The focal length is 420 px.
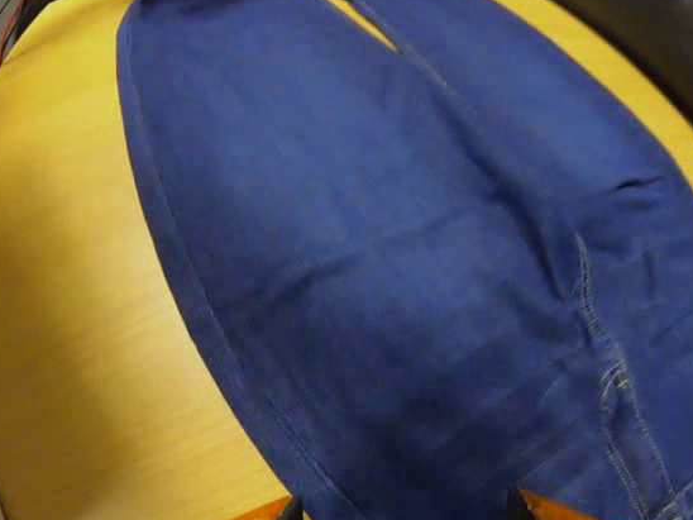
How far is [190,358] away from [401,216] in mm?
142

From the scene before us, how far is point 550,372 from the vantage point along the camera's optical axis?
19.6cm

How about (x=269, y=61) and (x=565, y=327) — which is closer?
(x=565, y=327)

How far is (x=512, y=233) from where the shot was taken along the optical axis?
0.785ft

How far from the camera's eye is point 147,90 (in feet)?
0.820

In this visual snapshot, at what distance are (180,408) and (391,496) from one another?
112mm

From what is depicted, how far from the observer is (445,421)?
0.177m

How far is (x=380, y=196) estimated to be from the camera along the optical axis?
23.4 cm

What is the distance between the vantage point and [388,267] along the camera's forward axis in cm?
21.2

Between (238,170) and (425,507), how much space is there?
0.753ft

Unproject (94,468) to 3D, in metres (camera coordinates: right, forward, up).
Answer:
(-0.137, 0.152, -0.110)

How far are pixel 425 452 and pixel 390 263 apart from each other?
11.0 cm

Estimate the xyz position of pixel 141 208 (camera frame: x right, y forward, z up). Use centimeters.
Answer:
(-11.9, 21.3, 3.8)

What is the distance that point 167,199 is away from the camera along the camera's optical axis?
21.7cm

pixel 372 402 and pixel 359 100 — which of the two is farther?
pixel 359 100

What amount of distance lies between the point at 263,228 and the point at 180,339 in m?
0.078

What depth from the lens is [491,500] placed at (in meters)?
0.159

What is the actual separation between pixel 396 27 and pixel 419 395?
0.347 meters

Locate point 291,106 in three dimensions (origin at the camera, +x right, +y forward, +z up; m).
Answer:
(-0.040, 0.260, 0.120)

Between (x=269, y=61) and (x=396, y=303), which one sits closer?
(x=396, y=303)

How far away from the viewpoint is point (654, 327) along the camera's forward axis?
21.5cm
